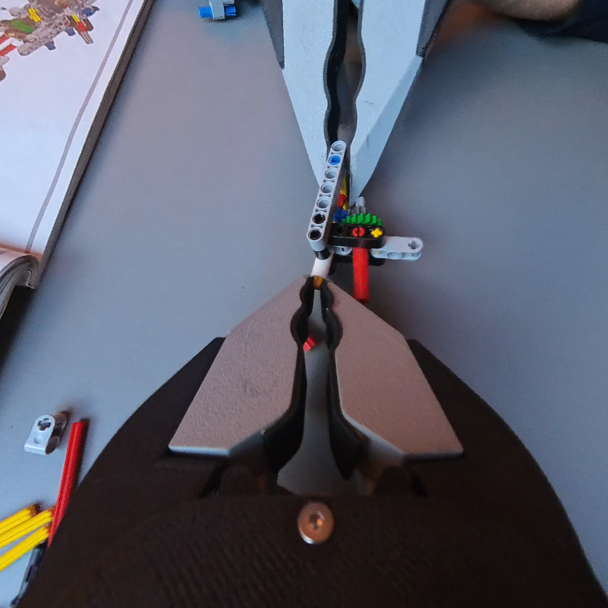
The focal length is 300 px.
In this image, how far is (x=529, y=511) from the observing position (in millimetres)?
52

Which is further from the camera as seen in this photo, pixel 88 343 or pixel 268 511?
pixel 88 343

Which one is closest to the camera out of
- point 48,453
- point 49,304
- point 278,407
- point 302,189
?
point 278,407

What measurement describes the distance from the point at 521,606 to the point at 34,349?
0.18 metres

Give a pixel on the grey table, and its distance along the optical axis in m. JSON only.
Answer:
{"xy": [191, 222], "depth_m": 0.168}

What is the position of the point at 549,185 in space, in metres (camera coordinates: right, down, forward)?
(0.164, -0.079, 0.195)

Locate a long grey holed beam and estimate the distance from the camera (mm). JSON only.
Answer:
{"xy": [327, 191], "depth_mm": 139}

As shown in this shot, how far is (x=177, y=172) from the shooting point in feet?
0.58

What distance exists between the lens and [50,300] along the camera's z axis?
150 millimetres

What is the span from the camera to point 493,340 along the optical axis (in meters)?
0.16

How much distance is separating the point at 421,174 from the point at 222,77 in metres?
0.14

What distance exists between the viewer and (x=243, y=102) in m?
0.20

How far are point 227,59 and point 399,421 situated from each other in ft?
0.79

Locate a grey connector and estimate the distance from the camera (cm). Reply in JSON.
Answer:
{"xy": [44, 434], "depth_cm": 12.6}

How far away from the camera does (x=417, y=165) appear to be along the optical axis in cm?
19.2

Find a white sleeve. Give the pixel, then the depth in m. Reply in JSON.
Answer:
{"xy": [321, 268], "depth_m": 0.141}

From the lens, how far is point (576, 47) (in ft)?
0.78

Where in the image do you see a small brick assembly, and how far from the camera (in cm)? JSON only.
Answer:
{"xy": [356, 232], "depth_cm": 13.3}

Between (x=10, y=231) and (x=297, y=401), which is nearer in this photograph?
(x=297, y=401)

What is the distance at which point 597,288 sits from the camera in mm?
175

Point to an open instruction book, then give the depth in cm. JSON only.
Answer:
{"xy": [34, 105], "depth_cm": 17.6}

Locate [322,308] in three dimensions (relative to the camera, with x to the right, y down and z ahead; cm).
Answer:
(0.8, 0.2, 12.4)

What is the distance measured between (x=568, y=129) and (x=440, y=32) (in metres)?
0.12
